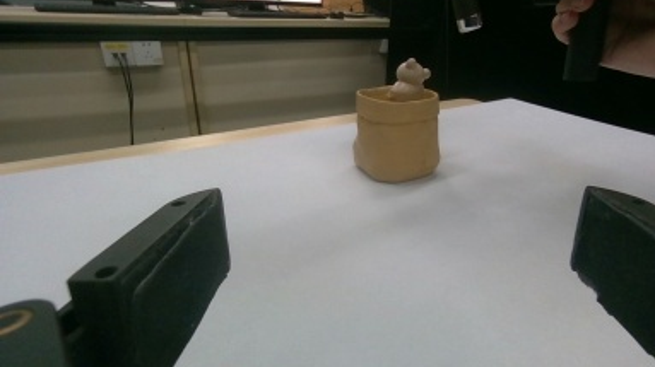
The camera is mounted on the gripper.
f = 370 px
the pot width, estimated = 0.073 meters
camera range to the pot = 0.325 meters
